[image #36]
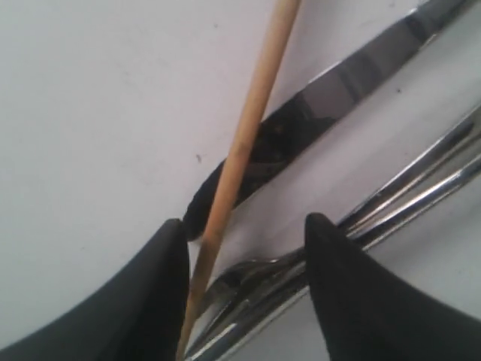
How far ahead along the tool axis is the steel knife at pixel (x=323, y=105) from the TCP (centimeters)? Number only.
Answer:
1.9
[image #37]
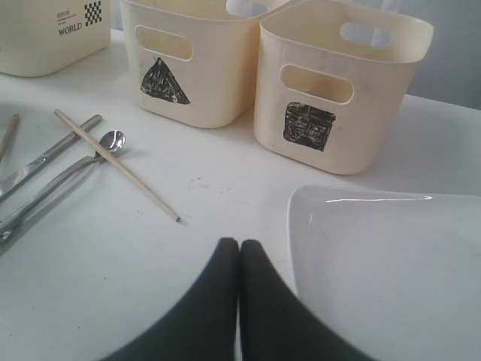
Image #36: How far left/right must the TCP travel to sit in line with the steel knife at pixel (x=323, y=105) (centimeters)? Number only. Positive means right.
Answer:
2.8
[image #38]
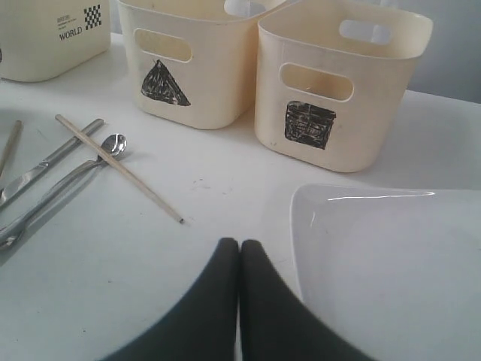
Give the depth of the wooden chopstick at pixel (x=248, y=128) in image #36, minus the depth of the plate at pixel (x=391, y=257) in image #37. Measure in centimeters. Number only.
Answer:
-22.7
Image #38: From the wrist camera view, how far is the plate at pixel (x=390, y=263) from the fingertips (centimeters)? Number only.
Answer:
25.5
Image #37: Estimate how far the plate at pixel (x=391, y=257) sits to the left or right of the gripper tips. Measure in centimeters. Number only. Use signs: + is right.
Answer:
14.1
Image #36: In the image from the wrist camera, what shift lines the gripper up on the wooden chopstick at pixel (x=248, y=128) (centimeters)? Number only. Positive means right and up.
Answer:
[0.3, 4.3]
